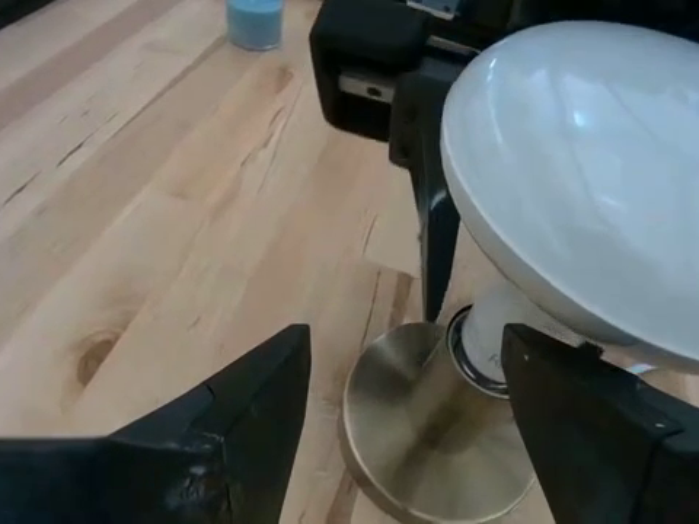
Which is at a greater distance from the camera, point column 47, row 479 or the bulb @ column 641, row 189?
A) the bulb @ column 641, row 189
B) point column 47, row 479

A

Estimate the camera's range to point column 182, row 38.
A) 35in
B) 16in
C) 11in
D) 24in

B

In terms of distance to the camera, which is greater: point column 0, row 156 or point column 313, row 476?
A) point column 313, row 476
B) point column 0, row 156

B

Could you figure out which of point column 650, row 262 and point column 293, row 242 is farther away?
A) point column 293, row 242
B) point column 650, row 262

A

please estimate depth for point column 53, row 69
A) 31in
B) 67in
C) 14in

C

